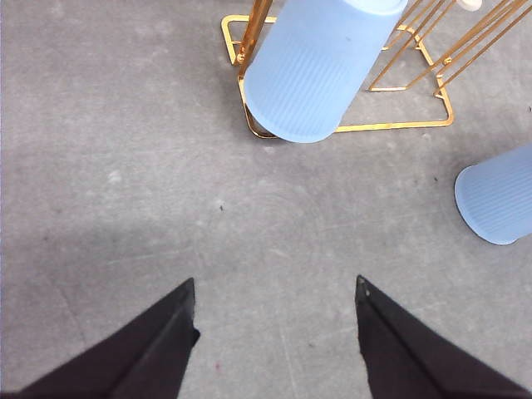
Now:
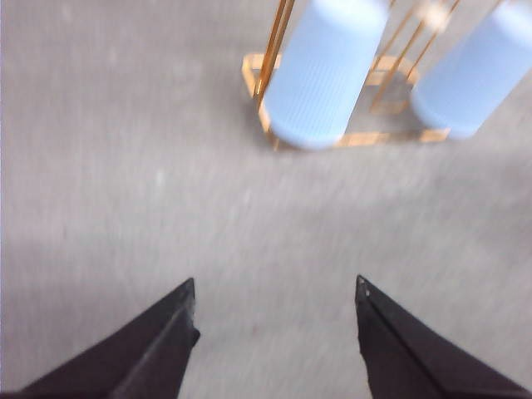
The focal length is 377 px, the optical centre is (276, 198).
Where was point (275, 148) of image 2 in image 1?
[256, 133]
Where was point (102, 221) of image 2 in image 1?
[42, 229]
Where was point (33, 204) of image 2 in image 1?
out of view
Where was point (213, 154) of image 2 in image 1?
[182, 140]
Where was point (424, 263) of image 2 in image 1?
[414, 275]
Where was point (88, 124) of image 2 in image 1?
[25, 98]
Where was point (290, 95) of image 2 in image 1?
[277, 80]
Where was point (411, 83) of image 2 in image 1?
[421, 51]
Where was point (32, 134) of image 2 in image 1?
out of view
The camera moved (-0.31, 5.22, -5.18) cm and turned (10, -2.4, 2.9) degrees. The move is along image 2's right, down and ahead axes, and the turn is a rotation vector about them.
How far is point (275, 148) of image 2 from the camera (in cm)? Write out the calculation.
In image 1: (256, 133)
Lens distortion: small
Corrected for the turn = (256, 133) rotated by (-10, 2.4, -2.9) degrees = (270, 200)
Parallax in y = 200 - 148 = 52 px
Pixels from centre = 200 - 198 = 2 px
Depth = (focal length * move down - pixels from centre * move ahead) / parallax = (377 * 5.22 - 2 * (-5.18)) / 52 = (1967.94 - (-10.36)) / 52 = 1978.3 / 52 = 38.0 cm
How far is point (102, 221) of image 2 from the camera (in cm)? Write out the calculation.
In image 1: (42, 229)
Lens distortion: small
Corrected for the turn = (42, 229) rotated by (-10, 2.4, -2.9) degrees = (60, 307)
Parallax in y = 307 - 221 = 86 px
Pixels from centre = 307 - 198 = 109 px
Depth = (focal length * move down - pixels from centre * move ahead) / parallax = (377 * 5.22 - 109 * (-5.18)) / 86 = (1967.94 - (-564.62)) / 86 = 2532.56 / 86 = 29.4 cm
